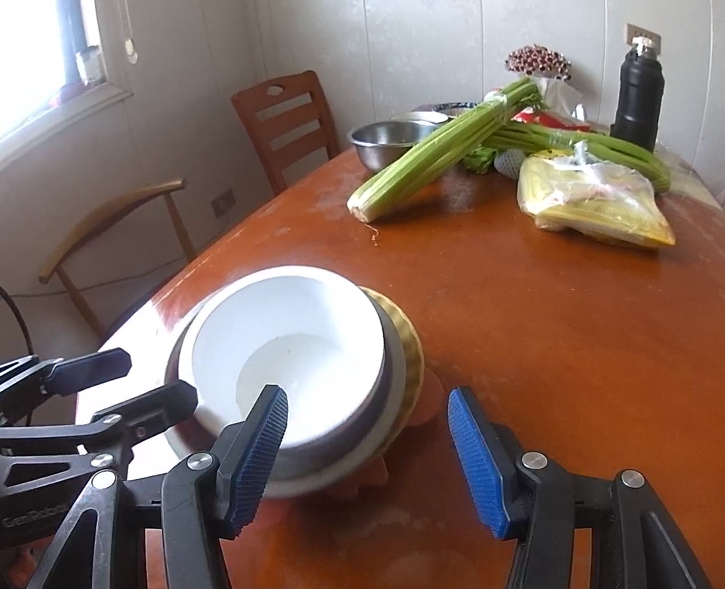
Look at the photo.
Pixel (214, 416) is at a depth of 14.9 cm.
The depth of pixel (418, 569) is 14.8 cm.
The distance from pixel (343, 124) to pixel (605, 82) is 97.2 cm.
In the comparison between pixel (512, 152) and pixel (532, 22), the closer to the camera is pixel (512, 152).
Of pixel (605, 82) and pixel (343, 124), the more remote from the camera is pixel (343, 124).
